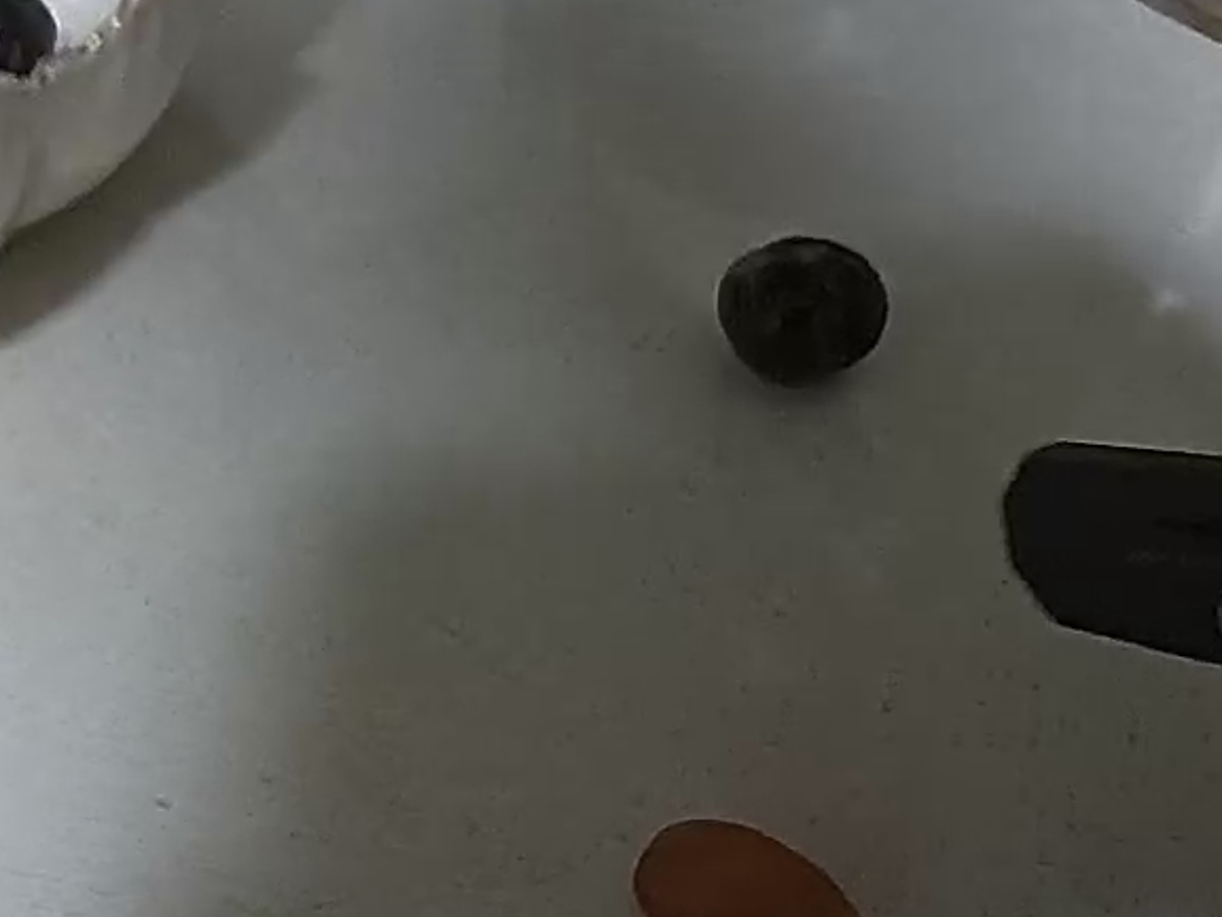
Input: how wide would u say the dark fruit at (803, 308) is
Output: Roughly 1.2 in.
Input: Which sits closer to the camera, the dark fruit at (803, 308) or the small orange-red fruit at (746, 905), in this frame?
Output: The small orange-red fruit.
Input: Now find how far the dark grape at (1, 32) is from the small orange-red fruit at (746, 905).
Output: Roughly 9.9 in.
